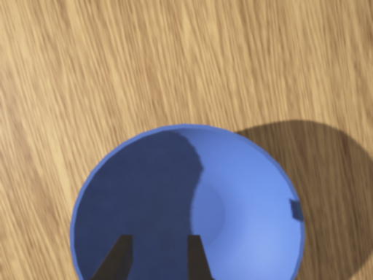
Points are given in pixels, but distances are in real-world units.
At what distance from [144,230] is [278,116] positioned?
158mm

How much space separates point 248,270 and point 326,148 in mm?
129

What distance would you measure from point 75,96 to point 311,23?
8.35 inches

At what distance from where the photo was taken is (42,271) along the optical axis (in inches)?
8.16

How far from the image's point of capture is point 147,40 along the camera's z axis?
0.610 ft

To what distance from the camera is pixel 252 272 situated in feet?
0.611

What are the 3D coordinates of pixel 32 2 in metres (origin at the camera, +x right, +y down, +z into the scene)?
(-0.128, -0.114, 0.181)

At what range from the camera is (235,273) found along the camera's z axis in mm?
193

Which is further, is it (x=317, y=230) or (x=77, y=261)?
(x=317, y=230)

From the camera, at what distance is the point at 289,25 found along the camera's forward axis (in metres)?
0.187

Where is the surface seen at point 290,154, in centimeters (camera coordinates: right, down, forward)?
(9.4, 1.3, 19.9)

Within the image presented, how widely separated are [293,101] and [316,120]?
0.027 m

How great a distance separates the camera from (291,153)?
199mm

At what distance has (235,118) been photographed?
0.195m

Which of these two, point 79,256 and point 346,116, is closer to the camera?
point 79,256

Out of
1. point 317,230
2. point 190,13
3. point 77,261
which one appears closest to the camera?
point 77,261

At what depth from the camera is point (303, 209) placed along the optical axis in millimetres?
205

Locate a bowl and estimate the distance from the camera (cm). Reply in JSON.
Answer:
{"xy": [189, 198], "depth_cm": 19.8}
